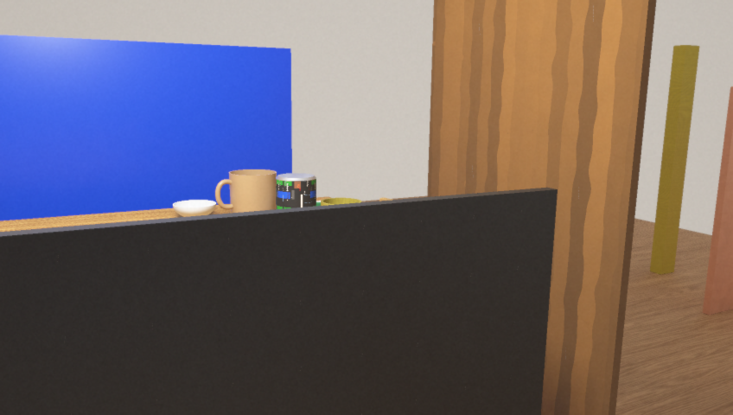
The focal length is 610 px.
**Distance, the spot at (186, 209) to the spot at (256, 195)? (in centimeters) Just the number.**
14

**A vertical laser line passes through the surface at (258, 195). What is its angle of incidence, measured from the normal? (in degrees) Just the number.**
88

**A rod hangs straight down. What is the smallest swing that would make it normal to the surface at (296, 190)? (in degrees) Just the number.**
90

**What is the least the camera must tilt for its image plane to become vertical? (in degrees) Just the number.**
11

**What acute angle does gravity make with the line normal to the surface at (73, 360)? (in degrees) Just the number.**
90

